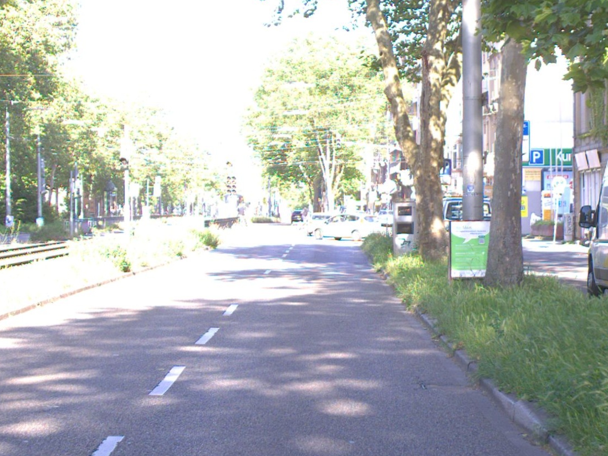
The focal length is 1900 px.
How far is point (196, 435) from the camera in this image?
1262cm

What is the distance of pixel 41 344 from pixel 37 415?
694cm

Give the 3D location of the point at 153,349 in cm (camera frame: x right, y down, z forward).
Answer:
(-159, 127, 2006)

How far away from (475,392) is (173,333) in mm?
7376

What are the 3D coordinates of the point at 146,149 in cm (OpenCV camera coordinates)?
(-456, -226, 5499)

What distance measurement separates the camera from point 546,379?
1381 cm

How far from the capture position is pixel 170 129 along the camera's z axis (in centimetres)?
5550

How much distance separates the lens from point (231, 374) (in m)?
17.5

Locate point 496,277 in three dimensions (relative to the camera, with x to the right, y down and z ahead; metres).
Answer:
(2.93, 0.75, 28.82)

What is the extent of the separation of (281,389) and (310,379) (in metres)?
0.89

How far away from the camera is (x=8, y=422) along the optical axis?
13277 mm

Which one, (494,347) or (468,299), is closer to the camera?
(494,347)

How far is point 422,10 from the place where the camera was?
46115 millimetres

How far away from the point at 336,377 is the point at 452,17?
25.6 m

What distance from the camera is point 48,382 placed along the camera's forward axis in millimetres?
16449

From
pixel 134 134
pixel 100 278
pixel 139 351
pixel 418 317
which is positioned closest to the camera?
pixel 139 351

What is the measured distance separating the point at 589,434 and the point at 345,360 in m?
7.68

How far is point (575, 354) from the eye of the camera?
47.3 ft

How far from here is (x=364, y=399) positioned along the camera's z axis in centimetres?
1515

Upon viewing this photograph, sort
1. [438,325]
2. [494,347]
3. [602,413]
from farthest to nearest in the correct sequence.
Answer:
[438,325]
[494,347]
[602,413]

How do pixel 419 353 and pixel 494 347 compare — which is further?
pixel 419 353

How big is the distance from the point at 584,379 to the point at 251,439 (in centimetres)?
220

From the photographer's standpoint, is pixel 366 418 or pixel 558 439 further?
pixel 366 418
